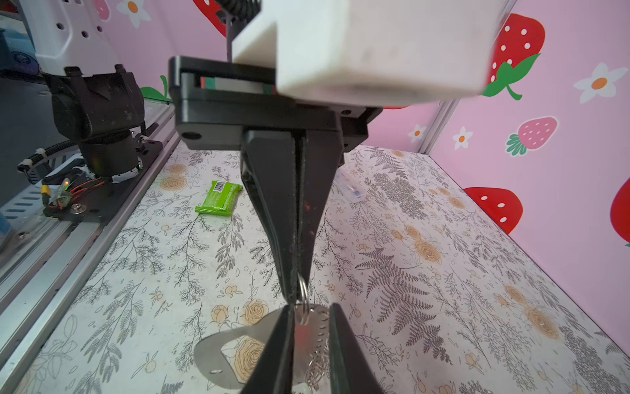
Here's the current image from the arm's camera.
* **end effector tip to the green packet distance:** 29.3cm
